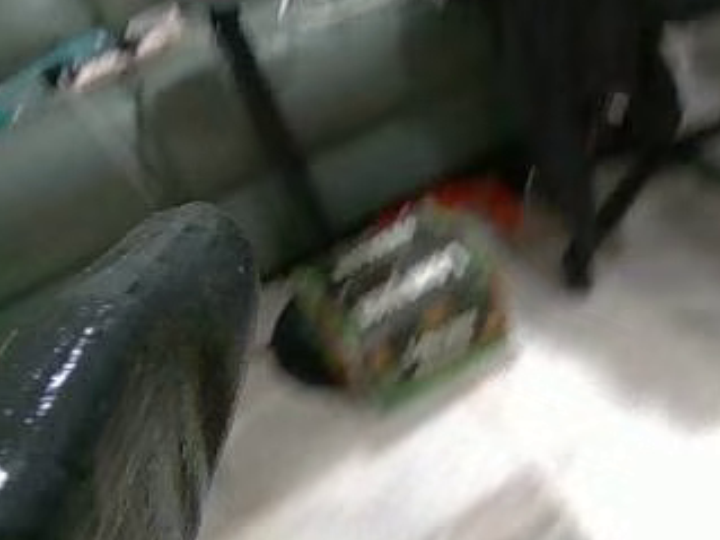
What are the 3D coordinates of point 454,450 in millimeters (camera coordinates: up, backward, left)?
(-224, -1165, -120)

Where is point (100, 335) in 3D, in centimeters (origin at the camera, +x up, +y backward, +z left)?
(-0.5, -7.4, 2.0)

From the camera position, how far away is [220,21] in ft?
3.67

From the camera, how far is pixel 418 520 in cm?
109.8

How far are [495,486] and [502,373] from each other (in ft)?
0.62

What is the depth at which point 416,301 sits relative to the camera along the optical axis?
119.1 centimetres

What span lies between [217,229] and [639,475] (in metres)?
1.03

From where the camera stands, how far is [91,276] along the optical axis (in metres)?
0.09

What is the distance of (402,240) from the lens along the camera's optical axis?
50.34 inches

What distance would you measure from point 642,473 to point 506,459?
0.550 ft

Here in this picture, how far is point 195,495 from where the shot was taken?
8.9cm

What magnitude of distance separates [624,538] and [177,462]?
98.6cm

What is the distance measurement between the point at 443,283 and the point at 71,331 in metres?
1.13

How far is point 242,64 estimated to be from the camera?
3.843 feet

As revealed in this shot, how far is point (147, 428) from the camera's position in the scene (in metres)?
0.08

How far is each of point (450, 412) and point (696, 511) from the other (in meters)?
0.35

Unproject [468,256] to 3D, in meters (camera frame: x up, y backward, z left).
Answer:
(0.018, -1.218, -0.144)

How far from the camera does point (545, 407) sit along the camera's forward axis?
1.17 meters
